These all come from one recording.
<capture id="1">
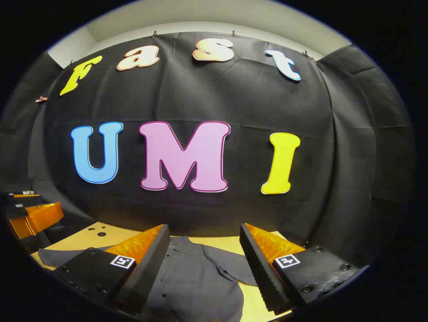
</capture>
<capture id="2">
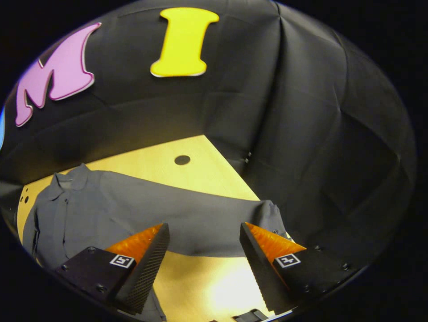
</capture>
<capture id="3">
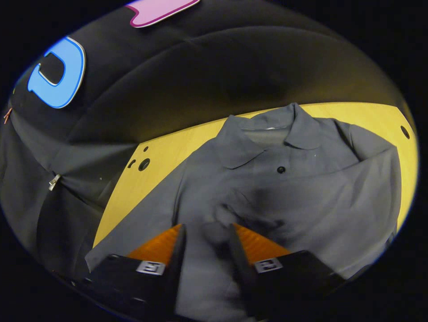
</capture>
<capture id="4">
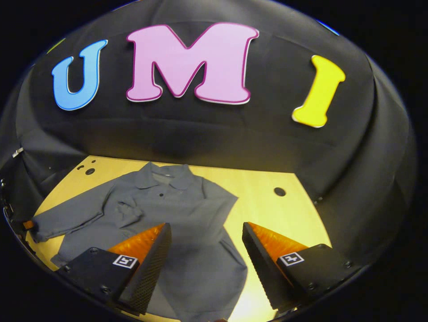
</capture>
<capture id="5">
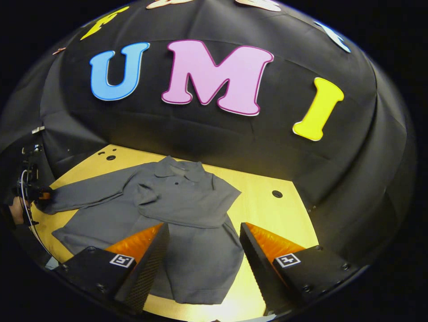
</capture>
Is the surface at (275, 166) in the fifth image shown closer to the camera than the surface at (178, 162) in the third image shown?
no
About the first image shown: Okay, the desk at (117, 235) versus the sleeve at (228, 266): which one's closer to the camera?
the sleeve
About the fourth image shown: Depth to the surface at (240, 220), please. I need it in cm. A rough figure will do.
roughly 41 cm
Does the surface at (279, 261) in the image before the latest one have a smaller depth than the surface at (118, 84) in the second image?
yes
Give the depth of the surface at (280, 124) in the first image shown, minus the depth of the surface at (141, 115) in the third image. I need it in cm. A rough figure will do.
24 cm
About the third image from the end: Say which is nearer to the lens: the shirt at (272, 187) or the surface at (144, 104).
the shirt at (272, 187)
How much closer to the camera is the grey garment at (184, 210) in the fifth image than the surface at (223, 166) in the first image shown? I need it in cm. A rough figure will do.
14 cm
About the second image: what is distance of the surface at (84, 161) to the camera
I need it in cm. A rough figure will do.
roughly 40 cm
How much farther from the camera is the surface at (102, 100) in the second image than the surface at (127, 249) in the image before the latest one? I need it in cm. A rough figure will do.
20 cm
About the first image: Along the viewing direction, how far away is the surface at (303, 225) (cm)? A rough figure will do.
roughly 67 cm
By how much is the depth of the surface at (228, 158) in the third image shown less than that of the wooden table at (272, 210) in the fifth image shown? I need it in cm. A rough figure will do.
23 cm
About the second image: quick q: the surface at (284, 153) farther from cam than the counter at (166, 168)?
yes
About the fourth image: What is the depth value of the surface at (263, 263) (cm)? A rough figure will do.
roughly 7 cm
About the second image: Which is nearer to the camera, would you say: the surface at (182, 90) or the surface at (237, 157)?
the surface at (182, 90)
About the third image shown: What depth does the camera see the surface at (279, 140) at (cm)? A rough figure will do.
roughly 26 cm
